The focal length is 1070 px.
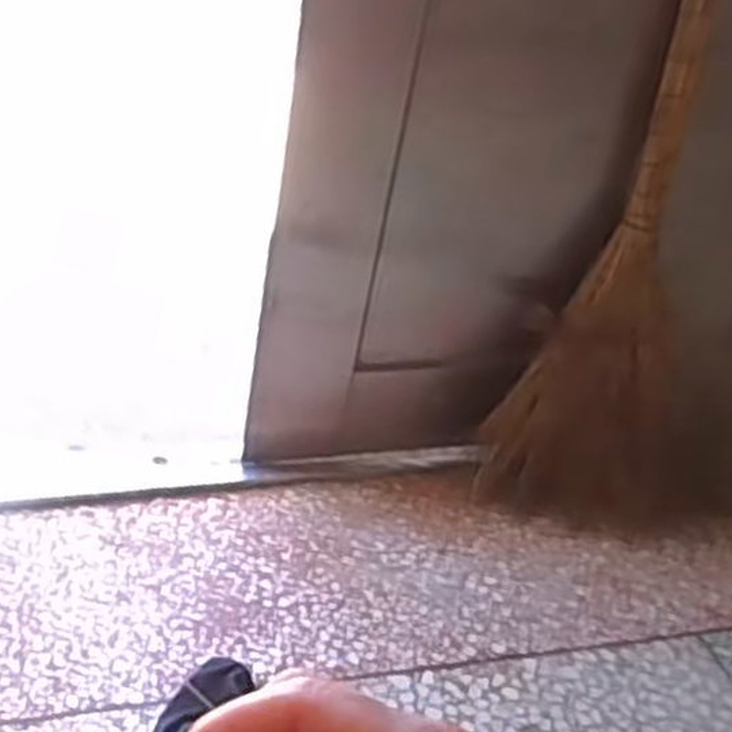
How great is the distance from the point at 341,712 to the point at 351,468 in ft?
4.307

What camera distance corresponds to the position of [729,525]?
161.2cm

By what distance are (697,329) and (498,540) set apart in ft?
1.514

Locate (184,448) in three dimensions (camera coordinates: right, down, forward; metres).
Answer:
(-0.266, 0.122, 1.551)

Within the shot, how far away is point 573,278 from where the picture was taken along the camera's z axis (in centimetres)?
150.0

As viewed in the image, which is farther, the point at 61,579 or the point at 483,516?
the point at 483,516

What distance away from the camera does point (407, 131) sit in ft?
4.355

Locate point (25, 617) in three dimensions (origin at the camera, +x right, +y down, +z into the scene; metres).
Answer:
(-0.406, 0.300, 1.224)

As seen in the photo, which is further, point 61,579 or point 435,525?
point 435,525

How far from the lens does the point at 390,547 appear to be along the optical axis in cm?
144.6

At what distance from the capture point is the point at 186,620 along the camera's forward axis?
4.157 ft

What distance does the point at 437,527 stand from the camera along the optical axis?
4.909 ft

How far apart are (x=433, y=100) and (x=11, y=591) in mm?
772

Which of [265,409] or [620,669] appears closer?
[620,669]

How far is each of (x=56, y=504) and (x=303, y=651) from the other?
1.370ft

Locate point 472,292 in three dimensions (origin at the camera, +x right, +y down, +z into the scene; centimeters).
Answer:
(14.1, -9.4, 150.1)

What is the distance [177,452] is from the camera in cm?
154.8

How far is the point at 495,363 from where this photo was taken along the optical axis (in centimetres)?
160.3

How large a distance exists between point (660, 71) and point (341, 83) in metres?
0.384

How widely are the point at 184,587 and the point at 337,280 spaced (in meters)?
0.439

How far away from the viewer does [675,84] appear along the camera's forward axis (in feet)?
4.445
